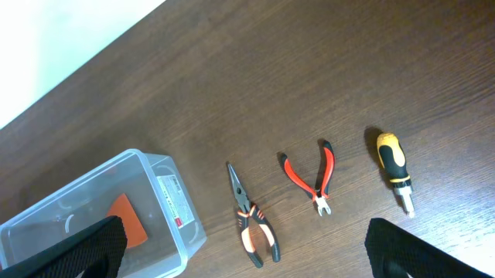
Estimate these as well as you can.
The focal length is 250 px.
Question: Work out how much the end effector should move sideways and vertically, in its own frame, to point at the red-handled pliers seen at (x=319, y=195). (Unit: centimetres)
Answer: Right: 10.8 centimetres, down: 16.2 centimetres

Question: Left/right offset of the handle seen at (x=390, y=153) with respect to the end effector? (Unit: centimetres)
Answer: Right: 19.2 centimetres

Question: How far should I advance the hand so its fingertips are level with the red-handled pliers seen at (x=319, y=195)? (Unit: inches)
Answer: 9.2 inches

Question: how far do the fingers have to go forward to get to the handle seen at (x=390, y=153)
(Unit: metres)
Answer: 0.222 metres

